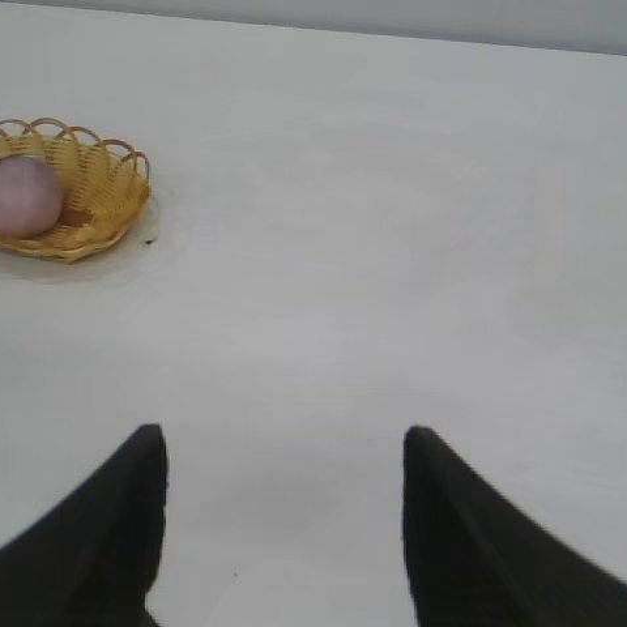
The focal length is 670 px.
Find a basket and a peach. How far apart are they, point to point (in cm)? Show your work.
Basket: at (109, 197), depth ~ 48.9 cm
Peach: at (17, 197), depth ~ 44.3 cm
Offset across the image ~ 4.8 cm
Depth offset = 48.9 - 44.3 = 4.6 cm
Distance = sqrt(offset across the image**2 + depth offset**2) = sqrt(4.8**2 + 4.6**2) = 6.6 cm
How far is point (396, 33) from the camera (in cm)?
69.4
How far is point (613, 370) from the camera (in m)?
0.39
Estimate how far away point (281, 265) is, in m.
0.46
